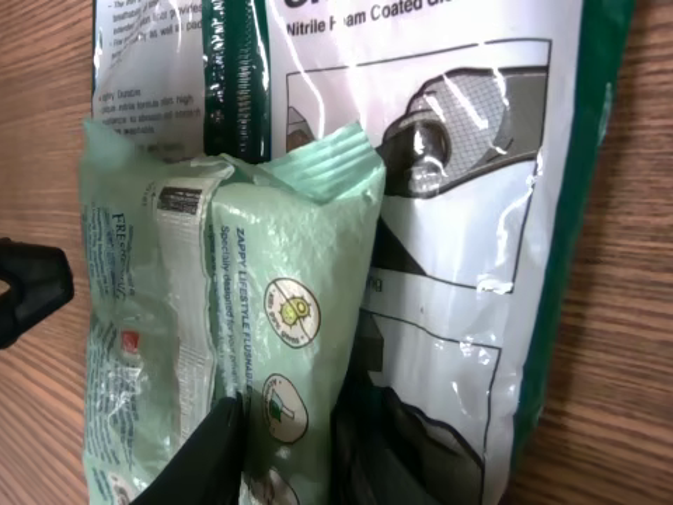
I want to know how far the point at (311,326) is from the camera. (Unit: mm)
77
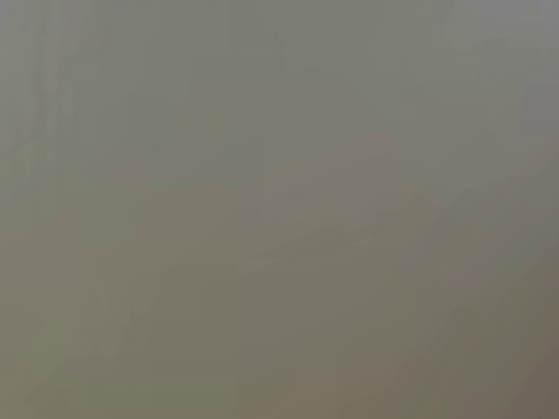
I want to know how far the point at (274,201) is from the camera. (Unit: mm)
620
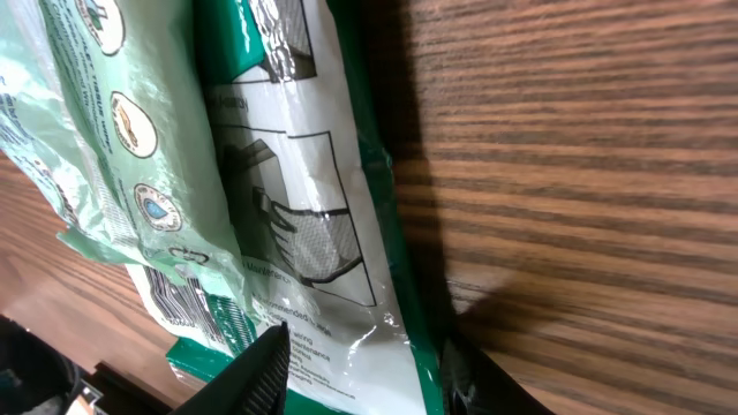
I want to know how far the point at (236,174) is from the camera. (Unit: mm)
88
